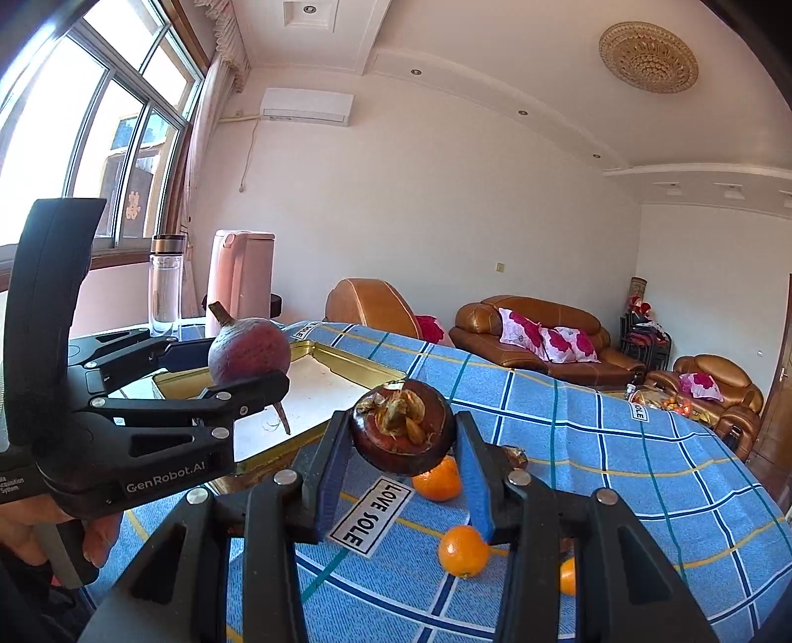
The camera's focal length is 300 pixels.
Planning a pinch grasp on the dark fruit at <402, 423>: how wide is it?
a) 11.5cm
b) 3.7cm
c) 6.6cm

b

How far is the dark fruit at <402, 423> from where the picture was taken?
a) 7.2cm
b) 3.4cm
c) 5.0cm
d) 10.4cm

d

